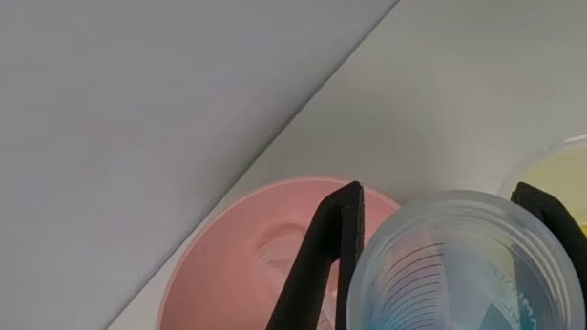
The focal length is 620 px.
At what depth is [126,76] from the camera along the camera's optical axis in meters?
0.322

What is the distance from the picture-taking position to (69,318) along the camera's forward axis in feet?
1.287

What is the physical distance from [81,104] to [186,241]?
13.4 cm

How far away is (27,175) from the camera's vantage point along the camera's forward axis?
1.041ft

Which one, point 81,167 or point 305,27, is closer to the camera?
point 81,167

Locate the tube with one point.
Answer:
[464,319]

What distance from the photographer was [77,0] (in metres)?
0.286

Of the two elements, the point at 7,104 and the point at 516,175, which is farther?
the point at 516,175

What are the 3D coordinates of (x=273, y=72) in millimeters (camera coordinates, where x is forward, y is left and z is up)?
(382, 10, 55)

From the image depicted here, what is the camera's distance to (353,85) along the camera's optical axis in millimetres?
406

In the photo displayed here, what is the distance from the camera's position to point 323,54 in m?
0.401

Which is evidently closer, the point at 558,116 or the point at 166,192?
the point at 558,116

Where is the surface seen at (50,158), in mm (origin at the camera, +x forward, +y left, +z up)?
(321, 116, 2)

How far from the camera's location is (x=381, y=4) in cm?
40.7

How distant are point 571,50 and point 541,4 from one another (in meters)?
0.038

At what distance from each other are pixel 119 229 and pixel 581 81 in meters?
0.281

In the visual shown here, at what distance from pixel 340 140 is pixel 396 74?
0.055 metres

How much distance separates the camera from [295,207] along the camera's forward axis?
323mm
